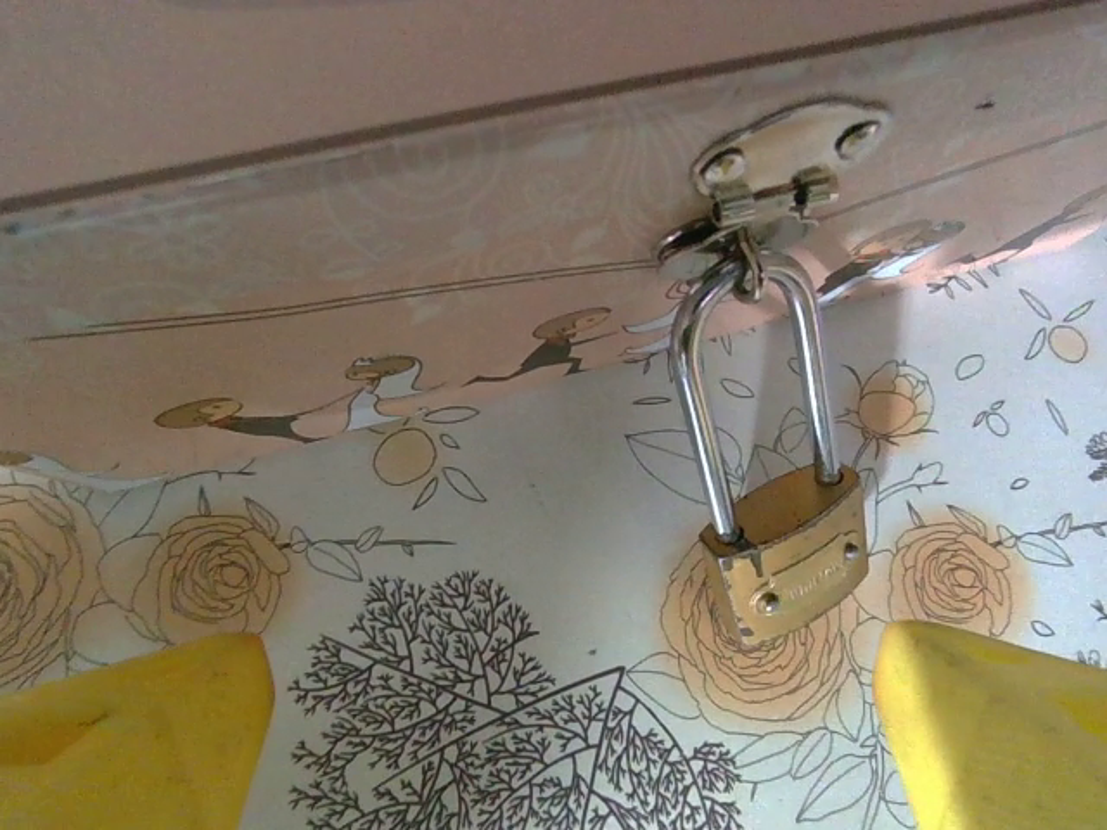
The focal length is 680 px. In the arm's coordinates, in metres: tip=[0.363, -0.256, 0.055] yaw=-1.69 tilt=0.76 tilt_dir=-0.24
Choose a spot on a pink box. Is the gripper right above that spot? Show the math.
Pink box: at (348, 104)
Where the gripper would land: (550, 652)
Error right in the picture ≈ -0.025 m
Error up in the picture ≈ 0.049 m
Picture right, in the arm's axes = (cos(yaw), sin(yaw)) = (cos(-1.69), sin(-1.69)) = (-0.119, -0.993)
Picture up, in the arm's axes = (-sin(yaw), cos(yaw)) = (0.993, -0.119)
Move = error right × picture right + error up × picture up = -0.025 × (-0.119, -0.993) + 0.049 × (0.993, -0.119) = (0.052, 0.019) m
New position = tip + move = (0.363, -0.256) + (0.052, 0.019) = (0.415, -0.237) m
Distance to move = √(0.052² + 0.019²) = 0.055 m
Lined up (within 0.02 m)? 0.055 ≥ 0.02, so no
